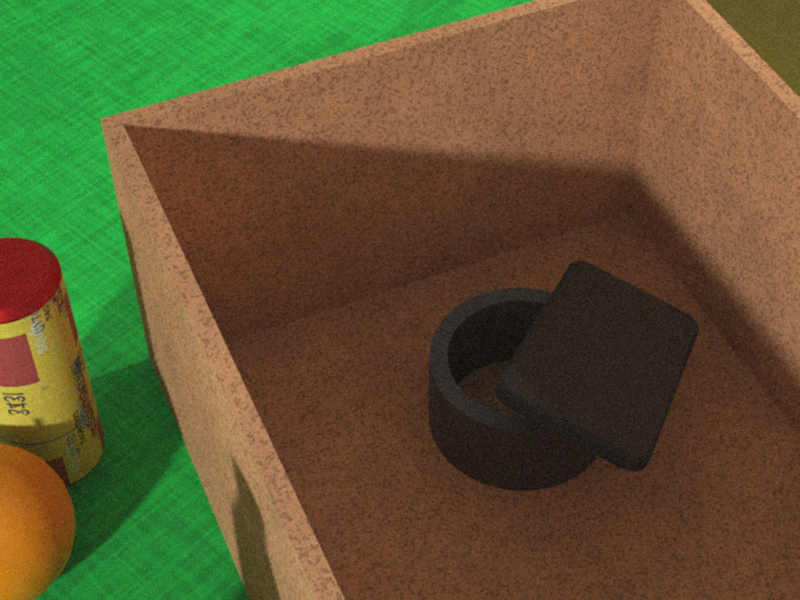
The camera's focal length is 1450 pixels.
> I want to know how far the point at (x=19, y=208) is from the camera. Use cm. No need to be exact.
87
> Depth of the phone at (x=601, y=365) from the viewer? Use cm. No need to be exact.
68
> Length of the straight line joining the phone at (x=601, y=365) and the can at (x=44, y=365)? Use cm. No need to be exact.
26
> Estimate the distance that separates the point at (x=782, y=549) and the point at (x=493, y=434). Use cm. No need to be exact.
15
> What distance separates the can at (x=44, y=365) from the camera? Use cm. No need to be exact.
66
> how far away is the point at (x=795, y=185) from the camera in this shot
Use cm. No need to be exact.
68
